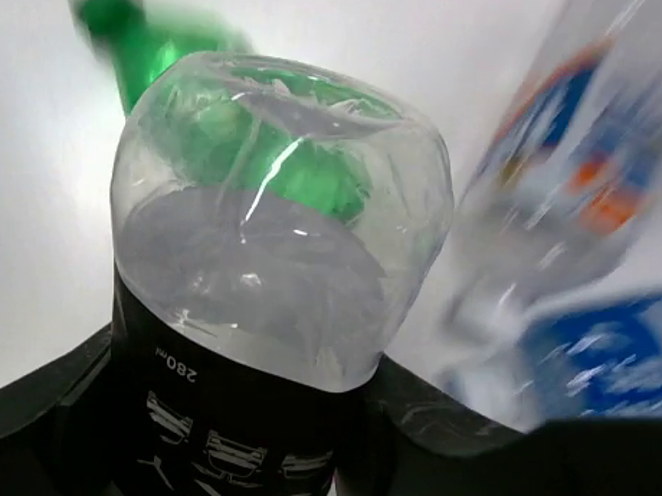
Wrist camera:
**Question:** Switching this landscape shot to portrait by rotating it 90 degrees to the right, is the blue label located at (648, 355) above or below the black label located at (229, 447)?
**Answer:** Below.

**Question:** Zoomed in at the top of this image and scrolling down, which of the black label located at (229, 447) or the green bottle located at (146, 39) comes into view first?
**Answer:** The green bottle.

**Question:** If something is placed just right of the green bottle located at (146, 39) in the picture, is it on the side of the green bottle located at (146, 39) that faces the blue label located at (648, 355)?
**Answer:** Yes.

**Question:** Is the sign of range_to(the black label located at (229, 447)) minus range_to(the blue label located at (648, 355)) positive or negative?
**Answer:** Negative.

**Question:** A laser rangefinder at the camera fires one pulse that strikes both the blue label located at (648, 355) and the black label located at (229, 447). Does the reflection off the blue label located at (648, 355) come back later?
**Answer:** Yes.

